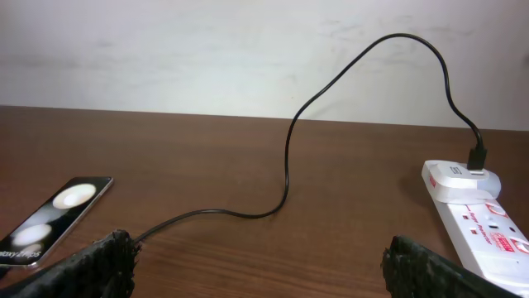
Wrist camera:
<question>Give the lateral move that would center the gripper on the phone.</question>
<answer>That's 282 mm left.</answer>
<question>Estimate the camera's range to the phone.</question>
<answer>Somewhere near 319 mm.</answer>
